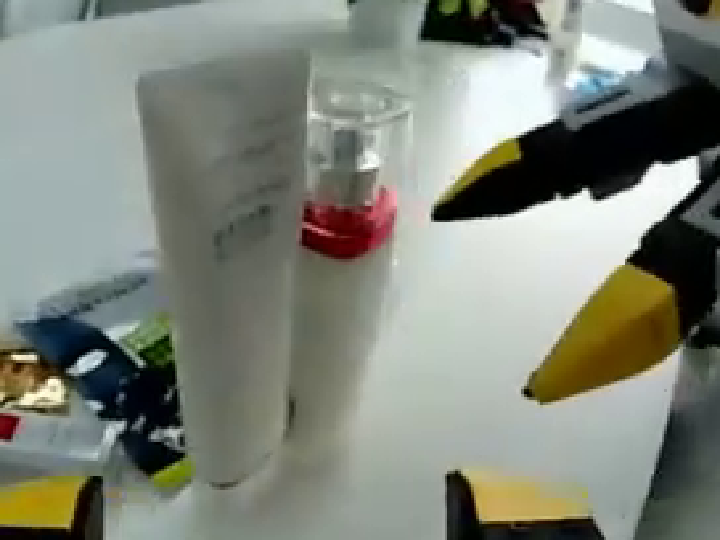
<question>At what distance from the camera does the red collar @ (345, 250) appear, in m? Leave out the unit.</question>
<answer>0.183</answer>
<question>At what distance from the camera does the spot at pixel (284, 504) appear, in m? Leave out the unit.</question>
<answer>0.232</answer>
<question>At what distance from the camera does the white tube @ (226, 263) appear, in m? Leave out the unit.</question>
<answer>0.144</answer>
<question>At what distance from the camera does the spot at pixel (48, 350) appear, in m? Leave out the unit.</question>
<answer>0.274</answer>
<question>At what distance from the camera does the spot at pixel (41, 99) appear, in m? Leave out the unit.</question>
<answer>0.592</answer>
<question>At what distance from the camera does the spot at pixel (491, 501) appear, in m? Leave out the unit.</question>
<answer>0.101</answer>
